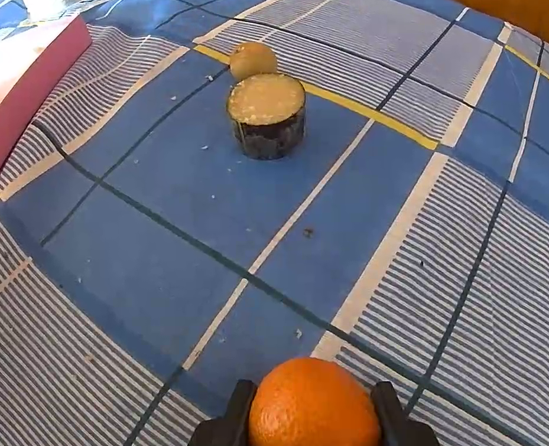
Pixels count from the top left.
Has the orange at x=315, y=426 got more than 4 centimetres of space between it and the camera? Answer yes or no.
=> yes
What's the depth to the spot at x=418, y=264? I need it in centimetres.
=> ~13.6 centimetres
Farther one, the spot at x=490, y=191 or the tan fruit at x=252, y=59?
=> the tan fruit at x=252, y=59
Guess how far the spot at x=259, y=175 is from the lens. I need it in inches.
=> ~6.4 inches
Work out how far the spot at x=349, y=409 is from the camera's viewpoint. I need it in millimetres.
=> ~84 millimetres
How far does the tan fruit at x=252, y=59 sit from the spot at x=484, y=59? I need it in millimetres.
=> ~165 millimetres
